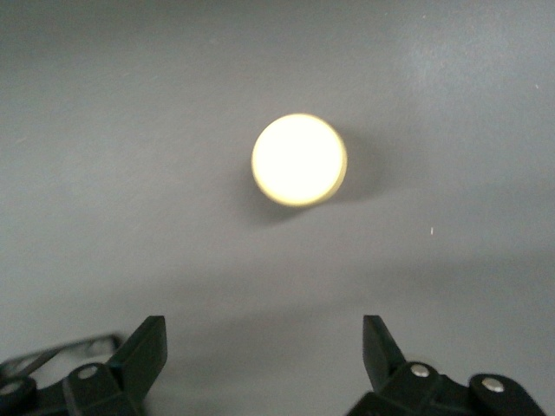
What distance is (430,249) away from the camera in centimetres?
29.3

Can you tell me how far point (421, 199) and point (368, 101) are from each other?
0.314ft

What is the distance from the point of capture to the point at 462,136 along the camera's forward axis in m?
0.280

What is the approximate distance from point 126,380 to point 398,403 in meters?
0.089

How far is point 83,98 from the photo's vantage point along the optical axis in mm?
304

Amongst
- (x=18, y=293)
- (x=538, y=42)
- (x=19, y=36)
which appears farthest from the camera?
(x=18, y=293)

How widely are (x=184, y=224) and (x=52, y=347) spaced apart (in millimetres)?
190

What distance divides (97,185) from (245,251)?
0.500 ft

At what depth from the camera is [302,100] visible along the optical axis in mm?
288

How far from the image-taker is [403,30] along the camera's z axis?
274mm

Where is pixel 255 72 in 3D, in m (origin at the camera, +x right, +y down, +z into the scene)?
(-0.021, -0.118, 0.288)

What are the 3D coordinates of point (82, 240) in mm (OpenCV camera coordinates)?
(-189, 30, 320)

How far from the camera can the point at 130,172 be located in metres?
0.308

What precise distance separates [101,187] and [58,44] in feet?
0.437

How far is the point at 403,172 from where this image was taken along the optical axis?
0.943 ft

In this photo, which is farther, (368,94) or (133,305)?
(133,305)

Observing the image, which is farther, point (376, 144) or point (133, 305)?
point (133, 305)

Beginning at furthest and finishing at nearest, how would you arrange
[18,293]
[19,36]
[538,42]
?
[18,293] > [19,36] > [538,42]

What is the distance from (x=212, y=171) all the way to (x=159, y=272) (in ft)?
0.361

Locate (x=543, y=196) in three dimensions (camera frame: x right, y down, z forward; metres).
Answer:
(0.222, -0.011, 0.280)

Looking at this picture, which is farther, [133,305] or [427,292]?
[133,305]

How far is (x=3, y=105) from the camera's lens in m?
0.311

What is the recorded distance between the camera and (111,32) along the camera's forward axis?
295 mm
